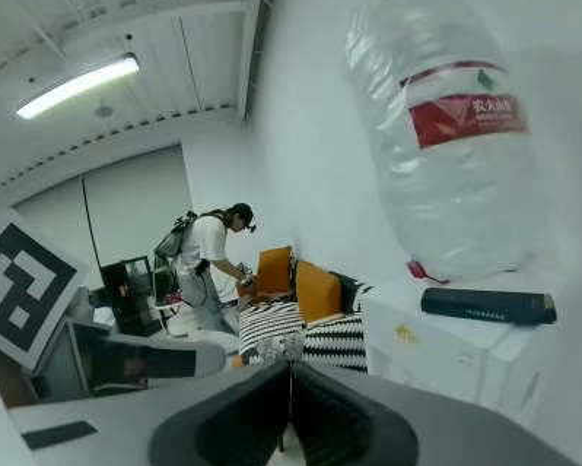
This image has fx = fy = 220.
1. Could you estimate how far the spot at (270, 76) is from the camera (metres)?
around 1.772 m
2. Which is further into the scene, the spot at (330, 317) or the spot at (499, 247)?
the spot at (330, 317)
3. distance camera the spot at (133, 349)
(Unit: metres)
around 0.108 m
